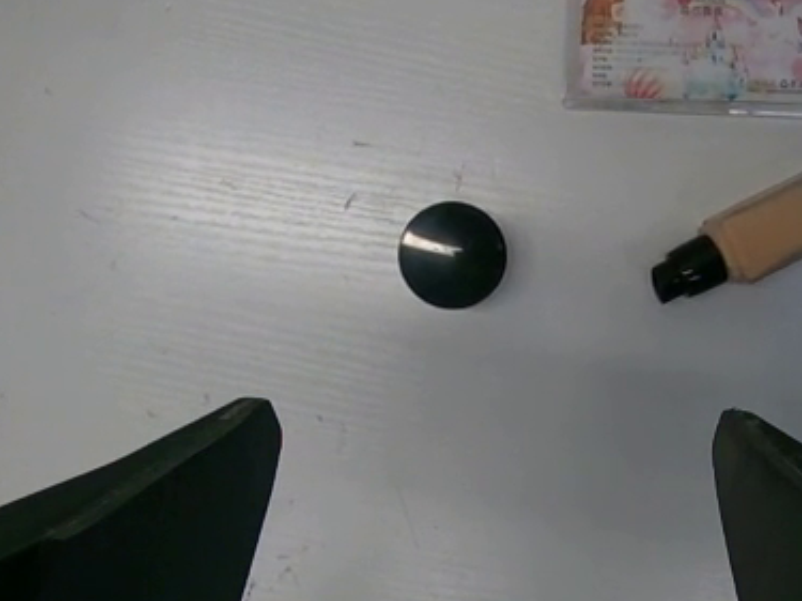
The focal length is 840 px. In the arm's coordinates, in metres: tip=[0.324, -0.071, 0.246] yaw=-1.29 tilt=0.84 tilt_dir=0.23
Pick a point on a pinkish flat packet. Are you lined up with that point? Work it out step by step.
Pinkish flat packet: pixel (696, 35)
Where the gripper would land if it went straight down: (480, 344)
Error right in the image ≈ 0.095 m
Error up in the image ≈ 0.139 m
Image right, in the arm's axes = (cos(yaw), sin(yaw)) = (cos(-1.29), sin(-1.29)) = (0.277, -0.961)
Image up, in the arm's axes = (-sin(yaw), cos(yaw)) = (0.961, 0.277)
Move = error right · image right + error up · image up = 0.095 · (0.277, -0.961) + 0.139 · (0.961, 0.277) = (0.160, -0.053) m
New position = tip + move = (0.324, -0.071) + (0.160, -0.053) = (0.484, -0.124) m
Length of the move = √(0.160² + (-0.053)²) = 0.169 m
Lined up (within 0.02 m)? 0.169 ≥ 0.02, so no
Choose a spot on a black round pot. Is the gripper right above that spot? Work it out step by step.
Black round pot: pixel (450, 255)
Where the gripper would land if it went straight down: (480, 344)
Error right in the image ≈ -0.013 m
Error up in the image ≈ 0.038 m
Image right, in the arm's axes = (cos(yaw), sin(yaw)) = (cos(-1.29), sin(-1.29)) = (0.277, -0.961)
Image up, in the arm's axes = (-sin(yaw), cos(yaw)) = (0.961, 0.277)
Move = error right · image right + error up · image up = -0.013 · (0.277, -0.961) + 0.038 · (0.961, 0.277) = (0.033, 0.023) m
New position = tip + move = (0.324, -0.071) + (0.033, 0.023) = (0.357, -0.048) m
Length of the move = √(0.033² + 0.023²) = 0.040 m
Lined up (within 0.02 m)? 0.040 ≥ 0.02, so no
